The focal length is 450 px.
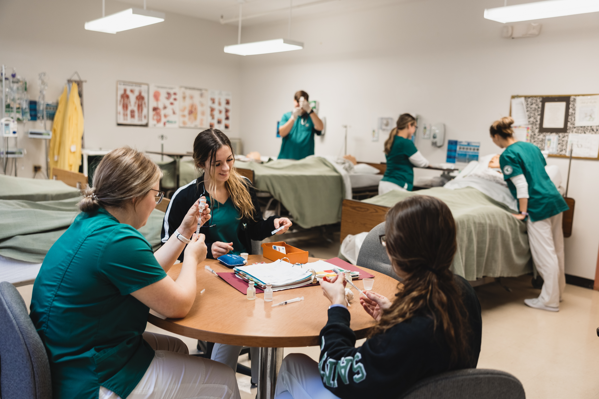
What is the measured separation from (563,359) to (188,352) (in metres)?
2.32

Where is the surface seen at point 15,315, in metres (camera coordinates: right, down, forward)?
(-0.74, 0.30, 1.18)

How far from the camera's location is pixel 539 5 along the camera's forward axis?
330cm

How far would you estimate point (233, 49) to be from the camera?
5668 mm

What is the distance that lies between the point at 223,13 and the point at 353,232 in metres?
4.86

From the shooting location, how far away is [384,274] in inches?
79.6

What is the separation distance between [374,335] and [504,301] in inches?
122

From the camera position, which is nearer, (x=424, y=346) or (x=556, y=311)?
(x=424, y=346)

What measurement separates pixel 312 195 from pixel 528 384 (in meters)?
2.76

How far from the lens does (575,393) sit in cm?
239

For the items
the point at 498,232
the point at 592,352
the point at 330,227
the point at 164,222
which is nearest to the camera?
the point at 164,222

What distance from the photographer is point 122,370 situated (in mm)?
1282

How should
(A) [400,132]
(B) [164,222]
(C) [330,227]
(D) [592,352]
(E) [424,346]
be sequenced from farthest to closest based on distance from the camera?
(C) [330,227] > (A) [400,132] > (D) [592,352] > (B) [164,222] > (E) [424,346]

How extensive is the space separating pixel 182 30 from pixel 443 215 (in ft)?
23.3

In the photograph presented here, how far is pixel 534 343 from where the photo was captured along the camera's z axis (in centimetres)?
298

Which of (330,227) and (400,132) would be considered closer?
(400,132)

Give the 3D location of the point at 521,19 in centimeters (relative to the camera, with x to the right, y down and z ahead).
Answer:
(172, -140, 350)

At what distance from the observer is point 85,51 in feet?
21.0

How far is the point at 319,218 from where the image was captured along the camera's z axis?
484 cm

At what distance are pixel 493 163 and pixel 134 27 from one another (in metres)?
3.84

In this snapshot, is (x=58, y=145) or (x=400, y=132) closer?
(x=400, y=132)

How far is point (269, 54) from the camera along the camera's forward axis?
743cm

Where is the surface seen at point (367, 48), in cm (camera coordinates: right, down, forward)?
(89, -199, 597)
